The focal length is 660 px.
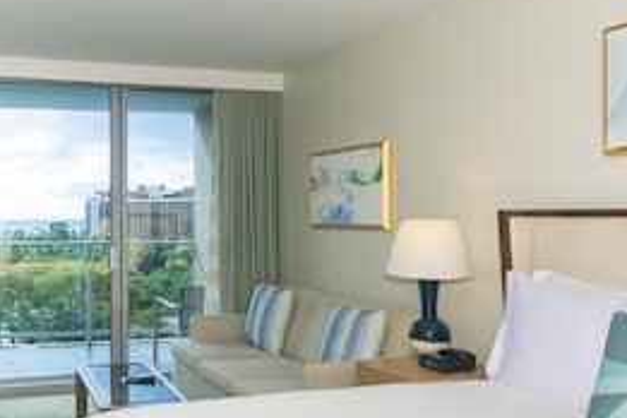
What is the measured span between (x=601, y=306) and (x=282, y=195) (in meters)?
3.28

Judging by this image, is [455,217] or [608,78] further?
[455,217]

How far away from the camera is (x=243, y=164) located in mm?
5465

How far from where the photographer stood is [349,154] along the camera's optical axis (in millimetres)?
4710

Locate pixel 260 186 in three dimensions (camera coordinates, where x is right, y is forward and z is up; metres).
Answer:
(-0.50, 5.53, 0.19)

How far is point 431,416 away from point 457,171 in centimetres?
178

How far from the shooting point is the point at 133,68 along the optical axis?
4963 mm

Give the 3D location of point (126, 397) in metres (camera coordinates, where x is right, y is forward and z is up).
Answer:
(-1.04, 3.45, -1.04)

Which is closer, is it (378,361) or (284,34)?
(378,361)

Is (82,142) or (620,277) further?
(82,142)

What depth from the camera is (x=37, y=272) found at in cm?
474

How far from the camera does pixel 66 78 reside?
4685 millimetres

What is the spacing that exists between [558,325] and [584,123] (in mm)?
970

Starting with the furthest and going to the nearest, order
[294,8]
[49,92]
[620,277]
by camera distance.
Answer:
[49,92]
[294,8]
[620,277]

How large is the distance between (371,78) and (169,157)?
67.9 inches

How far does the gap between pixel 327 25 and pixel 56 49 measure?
1.87m

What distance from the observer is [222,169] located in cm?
538

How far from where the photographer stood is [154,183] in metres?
5.17

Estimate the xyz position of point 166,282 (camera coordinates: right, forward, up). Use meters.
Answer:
(-1.23, 5.24, -0.60)

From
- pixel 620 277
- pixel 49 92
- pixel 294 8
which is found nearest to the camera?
pixel 620 277

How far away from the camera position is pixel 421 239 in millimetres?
3461

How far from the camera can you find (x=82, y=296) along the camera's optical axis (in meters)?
4.93

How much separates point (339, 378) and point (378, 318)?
495 millimetres
